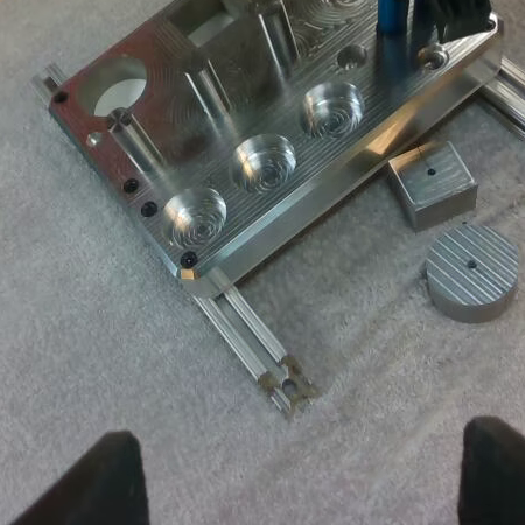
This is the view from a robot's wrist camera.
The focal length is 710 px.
[request] Is the grey disc under 0.08 metres across?
1: Yes
2: No
[reply] 1
[request] Without touching the camera, which way should the grey square block at (432, 181) be moved sideways so that it's centred horizontally in the frame?
1: right
2: left
[reply] 2
[request] Express, in the camera's frame, the shift needed to bring the grey square block at (432, 181) to the location of the grey disc at (473, 261): left/right, up/down, forward/back.
1: right 0.017 metres, then down 0.048 metres, then back 0.025 metres
2: right 0.017 metres, then up 0.048 metres, then back 0.025 metres
[reply] 1
[request] At a 0.07 metres opening, is the grey square block at (432, 181) narrow enough for the gripper fingers?
1: No
2: Yes
[reply] 2
